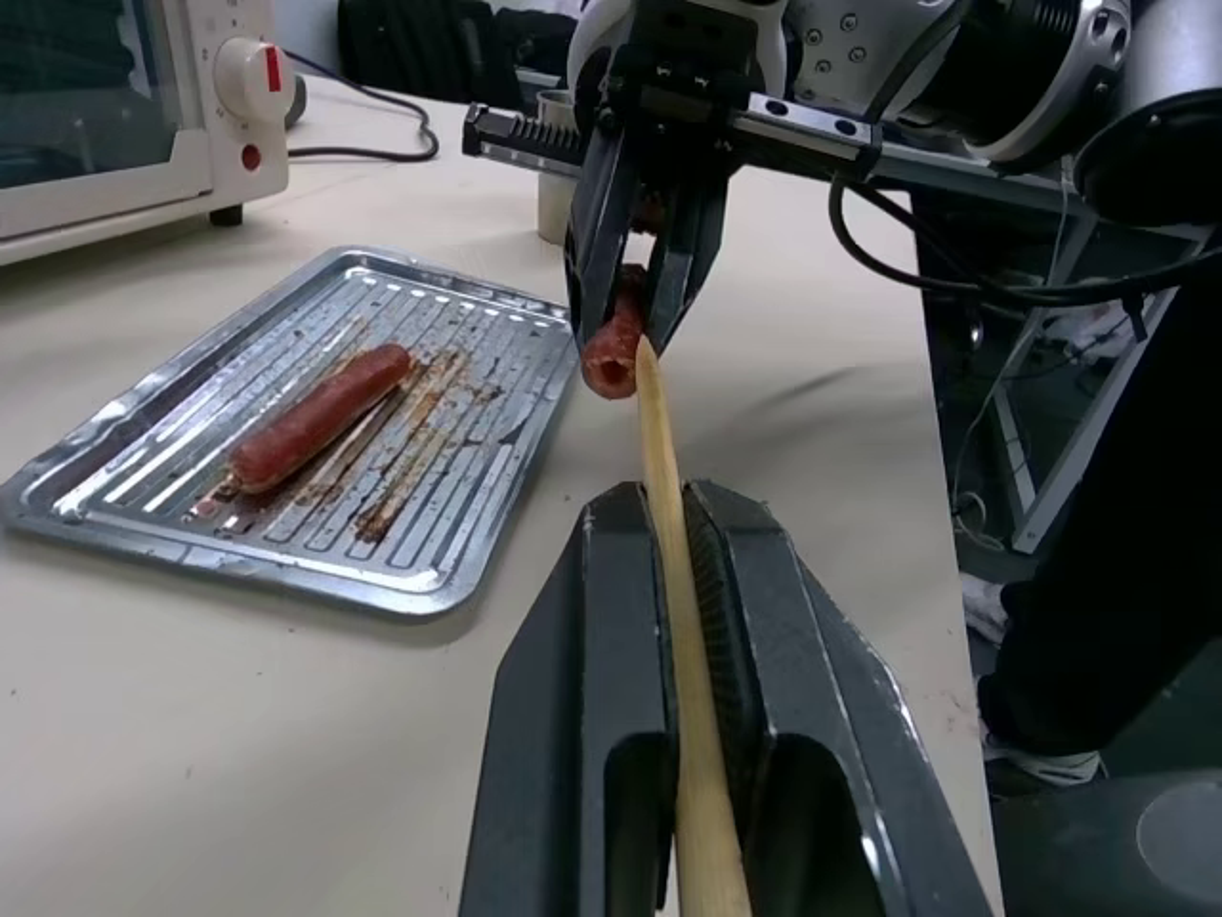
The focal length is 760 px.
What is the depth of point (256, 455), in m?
0.23
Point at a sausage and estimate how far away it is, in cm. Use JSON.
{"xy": [333, 405], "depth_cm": 25.9}
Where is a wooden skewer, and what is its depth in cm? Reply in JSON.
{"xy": [707, 839], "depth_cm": 6.2}
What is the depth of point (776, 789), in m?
0.06
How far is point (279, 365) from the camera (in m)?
0.30
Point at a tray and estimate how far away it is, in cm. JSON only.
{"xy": [388, 524], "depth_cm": 23.1}
